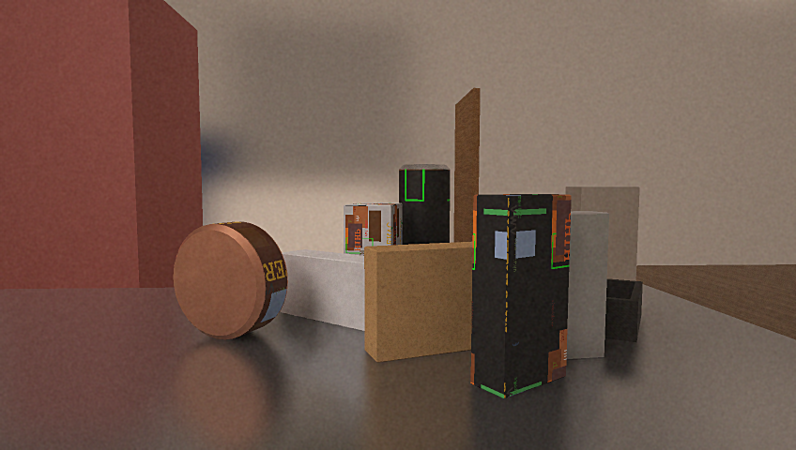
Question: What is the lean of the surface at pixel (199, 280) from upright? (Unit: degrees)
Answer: 0

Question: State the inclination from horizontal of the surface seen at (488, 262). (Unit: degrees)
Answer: 90

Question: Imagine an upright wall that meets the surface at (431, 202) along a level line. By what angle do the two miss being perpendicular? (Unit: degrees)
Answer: 90

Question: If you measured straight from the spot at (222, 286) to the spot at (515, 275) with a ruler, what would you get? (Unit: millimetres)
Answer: 210

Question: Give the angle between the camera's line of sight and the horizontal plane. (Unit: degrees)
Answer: 5

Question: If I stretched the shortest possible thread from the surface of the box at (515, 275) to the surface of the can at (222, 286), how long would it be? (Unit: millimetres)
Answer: 149

